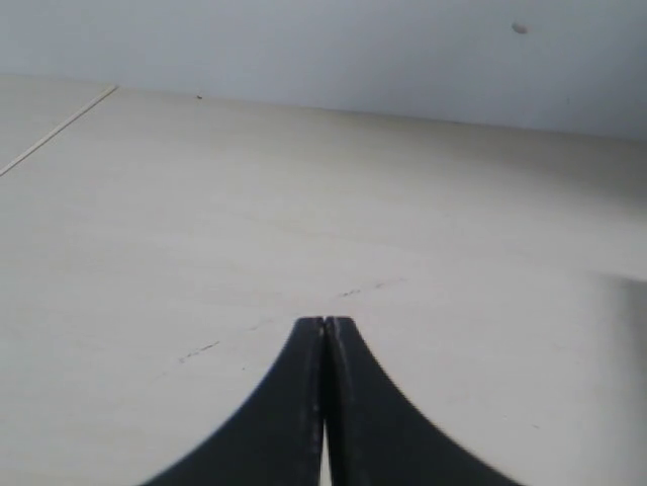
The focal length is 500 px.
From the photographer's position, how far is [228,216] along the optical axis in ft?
1.395

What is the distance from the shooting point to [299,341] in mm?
100

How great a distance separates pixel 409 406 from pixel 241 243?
0.325m

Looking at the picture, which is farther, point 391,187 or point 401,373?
point 391,187

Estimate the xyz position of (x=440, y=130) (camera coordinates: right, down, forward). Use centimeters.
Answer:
(14.5, -11.0, 60.8)

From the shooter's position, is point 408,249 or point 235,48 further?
point 235,48

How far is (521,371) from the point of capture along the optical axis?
0.985ft

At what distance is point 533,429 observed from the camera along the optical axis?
0.267 m

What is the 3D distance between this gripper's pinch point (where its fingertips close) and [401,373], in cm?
18.9

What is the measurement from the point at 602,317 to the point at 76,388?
33.3 centimetres

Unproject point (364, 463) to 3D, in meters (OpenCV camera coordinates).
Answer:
(0.005, 0.030, 0.062)

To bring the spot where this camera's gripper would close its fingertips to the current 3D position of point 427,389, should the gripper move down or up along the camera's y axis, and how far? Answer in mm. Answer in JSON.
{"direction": "down", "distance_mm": 64}

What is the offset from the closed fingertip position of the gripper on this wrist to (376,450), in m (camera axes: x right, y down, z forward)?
(0.006, -0.002, -0.054)

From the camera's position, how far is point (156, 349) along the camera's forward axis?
0.987 ft

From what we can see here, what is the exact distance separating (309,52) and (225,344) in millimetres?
436

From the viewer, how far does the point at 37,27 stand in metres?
0.658

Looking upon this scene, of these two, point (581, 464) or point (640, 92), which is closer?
point (581, 464)

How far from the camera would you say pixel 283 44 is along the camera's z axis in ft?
2.063

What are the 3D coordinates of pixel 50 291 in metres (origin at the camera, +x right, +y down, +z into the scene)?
(-0.183, 0.047, 0.339)

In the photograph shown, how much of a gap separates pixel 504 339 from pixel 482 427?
0.071 metres

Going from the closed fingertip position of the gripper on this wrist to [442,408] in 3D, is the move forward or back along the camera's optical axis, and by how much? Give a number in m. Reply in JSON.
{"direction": "forward", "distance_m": 0.156}

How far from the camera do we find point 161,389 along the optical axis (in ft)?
0.911

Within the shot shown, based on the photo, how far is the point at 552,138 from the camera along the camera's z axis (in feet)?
1.987

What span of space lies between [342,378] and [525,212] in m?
0.412

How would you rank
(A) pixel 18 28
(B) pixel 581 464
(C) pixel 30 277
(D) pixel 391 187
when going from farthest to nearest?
1. (A) pixel 18 28
2. (D) pixel 391 187
3. (C) pixel 30 277
4. (B) pixel 581 464

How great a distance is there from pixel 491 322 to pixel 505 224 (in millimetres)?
130

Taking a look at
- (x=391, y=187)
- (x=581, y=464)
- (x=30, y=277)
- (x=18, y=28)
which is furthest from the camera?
(x=18, y=28)
